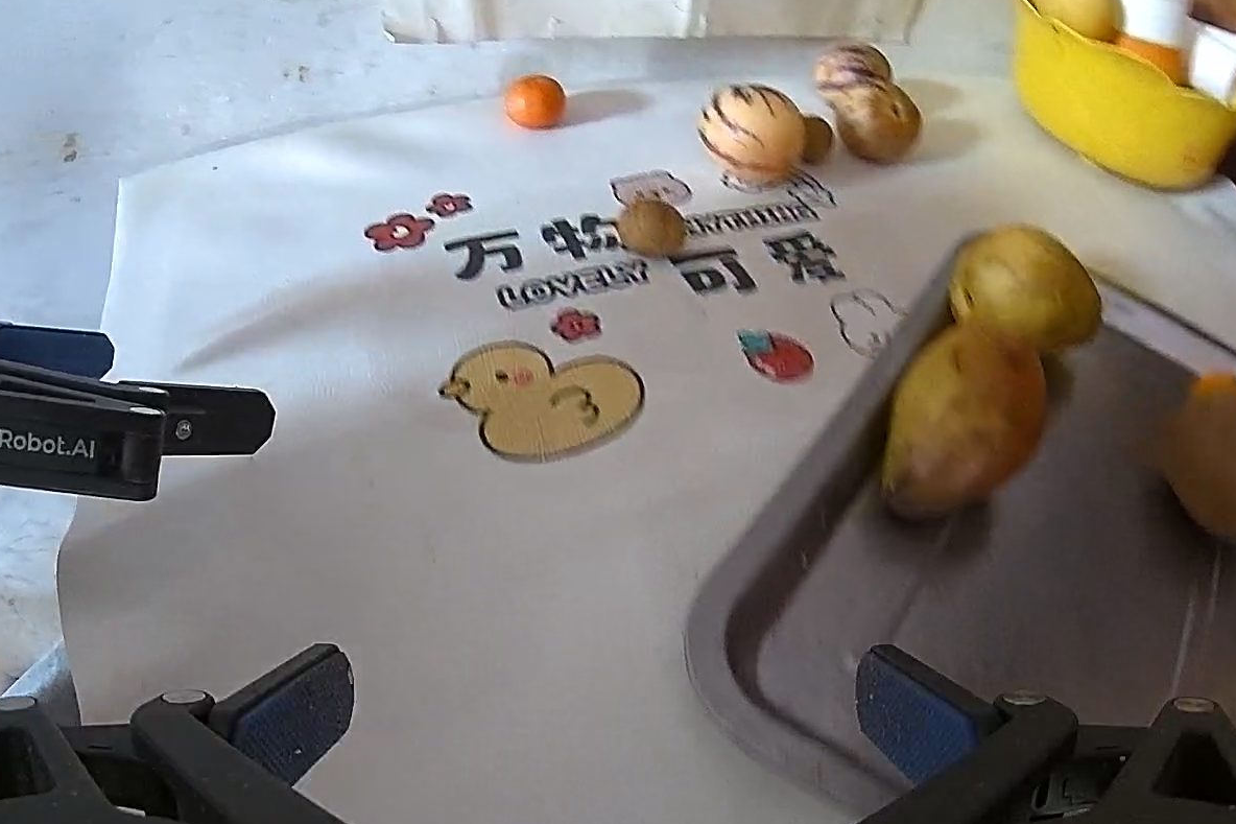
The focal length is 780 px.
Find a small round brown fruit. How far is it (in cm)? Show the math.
Location: (649, 227)
Endpoints: (616, 227), (686, 227)
Span in pixels = 686 - 616 = 70 px
True span ≈ 3.0 cm
Distance from the camera = focal length * true span / span in pixels = 780 * 3.0 / 70 = 33.4 cm
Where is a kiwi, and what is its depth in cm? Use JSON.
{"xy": [1230, 457], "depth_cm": 21.5}
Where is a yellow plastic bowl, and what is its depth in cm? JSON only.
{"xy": [1102, 99], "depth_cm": 37.8}
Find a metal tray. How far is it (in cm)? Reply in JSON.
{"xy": [1078, 590], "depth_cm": 22.8}
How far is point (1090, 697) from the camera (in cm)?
20.2
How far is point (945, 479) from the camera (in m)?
0.228
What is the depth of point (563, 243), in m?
0.337
